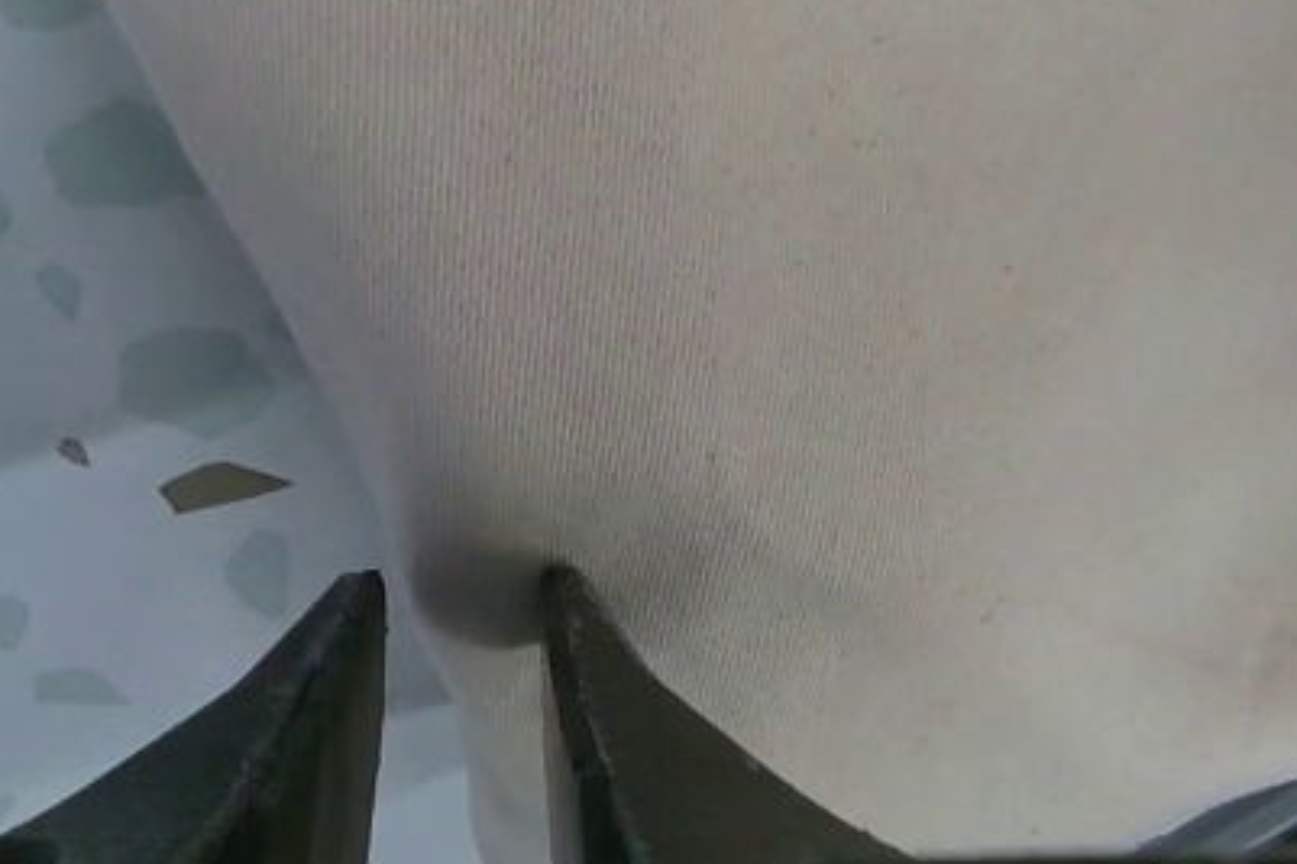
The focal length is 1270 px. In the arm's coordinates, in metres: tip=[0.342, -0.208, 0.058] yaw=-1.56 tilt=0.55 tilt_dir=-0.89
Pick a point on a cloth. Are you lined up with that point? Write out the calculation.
Cloth: pixel (855, 111)
Going straight down, the gripper lands at: (429, 537)
Gap right in the picture ≈ 0.060 m
Gap up in the picture ≈ 0.045 m
Picture right, in the arm's axes = (cos(yaw), sin(yaw)) = (cos(-1.56), sin(-1.56)) = (0.011, -1.000)
Picture up, in the arm's axes = (-sin(yaw), cos(yaw)) = (1.000, 0.011)
Move = gap right * picture right + gap up * picture up = 0.060 * (0.011, -1.000) + 0.045 * (1.000, 0.011) = (0.046, -0.060) m
Target = tip + move = (0.342, -0.208) + (0.046, -0.060) = (0.388, -0.268) m
Distance to move = sqrt(0.046^2 + (-0.060)^2) = 0.076 m
Lined up (within 0.02 m)? 0.076 >= 0.02, so no
